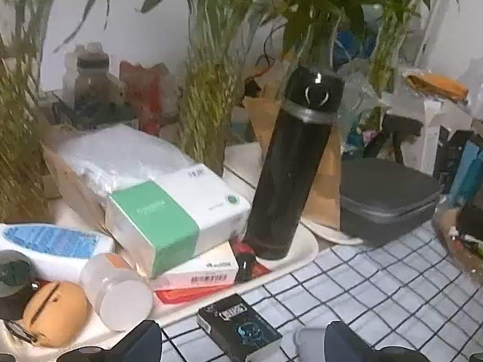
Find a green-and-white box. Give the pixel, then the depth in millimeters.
(x=181, y=215), 414 mm
